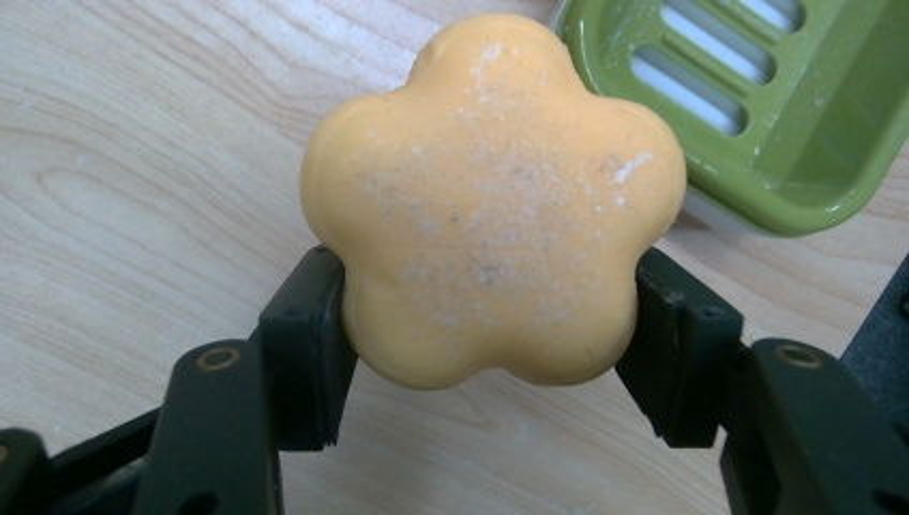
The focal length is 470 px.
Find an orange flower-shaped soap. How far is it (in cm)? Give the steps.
Pixel: (494, 202)
Endpoints: (341, 105), (631, 333)
Apparent size = √((631 − 341)² + (333 − 105)²) = 369 px
Physical size ≈ 6.0 cm
Depth = focal length × physical size / apparent size = 470 × 6.0 / 369 = 7.6 cm
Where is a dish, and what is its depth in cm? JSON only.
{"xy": [815, 170], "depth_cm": 12.9}
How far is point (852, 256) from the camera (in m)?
0.160
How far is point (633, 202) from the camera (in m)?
0.072
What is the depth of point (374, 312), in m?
0.077
